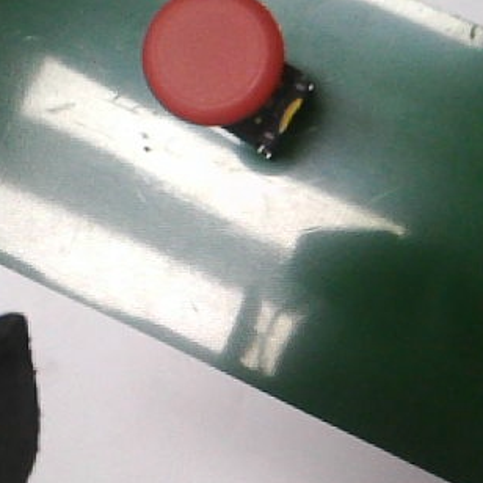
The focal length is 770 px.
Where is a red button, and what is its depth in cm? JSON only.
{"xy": [214, 55], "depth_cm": 18.3}
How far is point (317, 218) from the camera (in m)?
0.266
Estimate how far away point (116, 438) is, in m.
0.333
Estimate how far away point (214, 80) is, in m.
0.183
